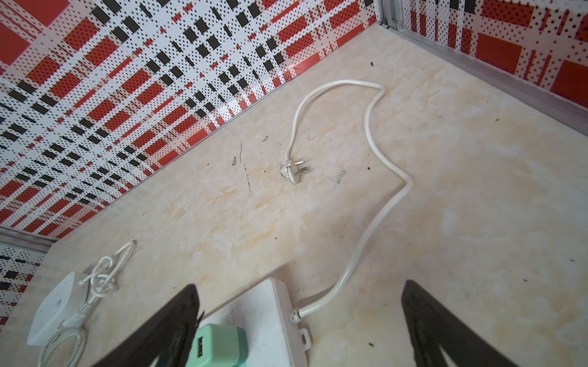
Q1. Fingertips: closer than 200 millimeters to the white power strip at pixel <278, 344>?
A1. yes

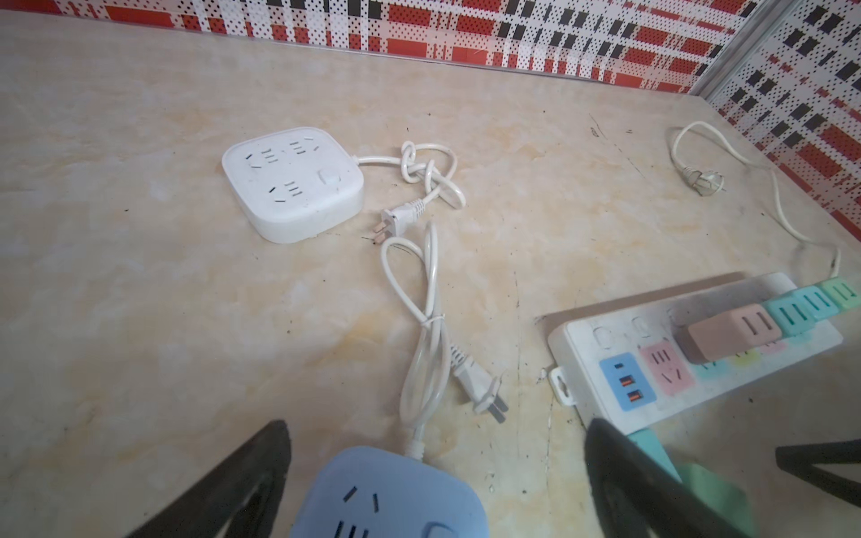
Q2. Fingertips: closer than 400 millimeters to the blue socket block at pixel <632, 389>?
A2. yes

